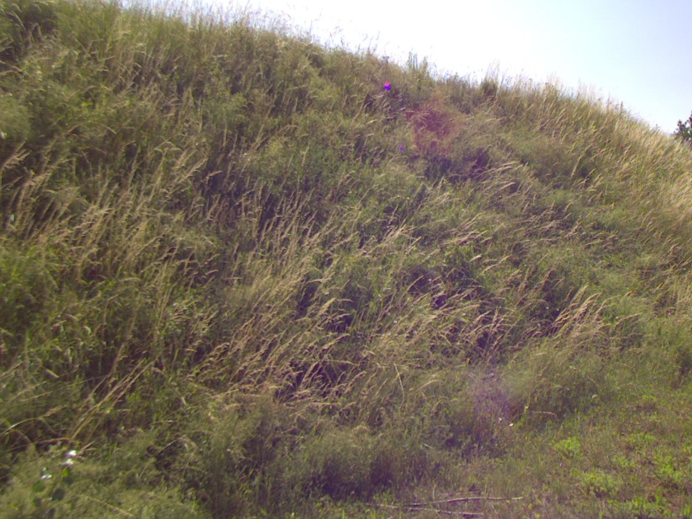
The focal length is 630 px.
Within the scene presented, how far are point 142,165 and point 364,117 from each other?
3.55m

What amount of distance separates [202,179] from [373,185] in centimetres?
209

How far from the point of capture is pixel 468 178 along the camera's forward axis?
29.5 ft

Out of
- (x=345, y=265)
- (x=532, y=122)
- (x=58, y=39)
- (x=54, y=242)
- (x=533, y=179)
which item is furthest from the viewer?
(x=532, y=122)

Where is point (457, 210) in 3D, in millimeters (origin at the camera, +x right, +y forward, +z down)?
(1379, 7679, -577)

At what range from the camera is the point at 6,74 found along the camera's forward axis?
25.0ft

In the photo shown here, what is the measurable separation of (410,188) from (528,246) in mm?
1710

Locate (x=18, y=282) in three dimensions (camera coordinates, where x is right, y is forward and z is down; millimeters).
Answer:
(-2267, 4718, 141)

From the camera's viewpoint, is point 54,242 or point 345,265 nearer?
point 54,242

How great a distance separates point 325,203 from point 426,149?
3.25 meters

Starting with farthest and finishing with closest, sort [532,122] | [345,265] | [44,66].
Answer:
[532,122]
[44,66]
[345,265]

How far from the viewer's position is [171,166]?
6.68 metres

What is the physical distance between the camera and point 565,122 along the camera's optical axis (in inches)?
573

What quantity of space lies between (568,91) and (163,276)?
48.7 ft

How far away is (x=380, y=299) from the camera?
6042mm

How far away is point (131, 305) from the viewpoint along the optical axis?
500 centimetres

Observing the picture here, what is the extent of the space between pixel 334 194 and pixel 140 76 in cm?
305

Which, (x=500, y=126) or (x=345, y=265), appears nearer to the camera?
(x=345, y=265)

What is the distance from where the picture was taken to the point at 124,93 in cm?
674

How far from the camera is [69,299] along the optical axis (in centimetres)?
487

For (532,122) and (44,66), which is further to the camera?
(532,122)

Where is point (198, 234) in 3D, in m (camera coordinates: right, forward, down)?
(-1.34, 6.05, -0.23)

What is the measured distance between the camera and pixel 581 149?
41.2ft
